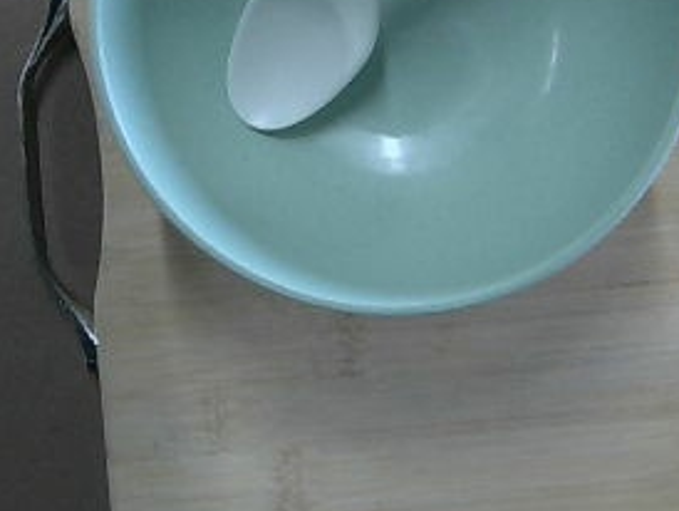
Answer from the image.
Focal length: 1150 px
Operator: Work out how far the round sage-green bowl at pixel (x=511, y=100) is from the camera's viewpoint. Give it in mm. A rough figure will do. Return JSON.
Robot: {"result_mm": 293}
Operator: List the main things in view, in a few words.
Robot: Bowl, spoon, wooden board, metal handle
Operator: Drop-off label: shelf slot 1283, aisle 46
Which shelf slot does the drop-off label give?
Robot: The label gives shelf slot 1283.
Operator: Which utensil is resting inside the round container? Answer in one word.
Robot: Spoon
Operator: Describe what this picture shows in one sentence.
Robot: A pale green bowl with a white spoon in it sits on a light wooden board that has a metal handle at its left side.
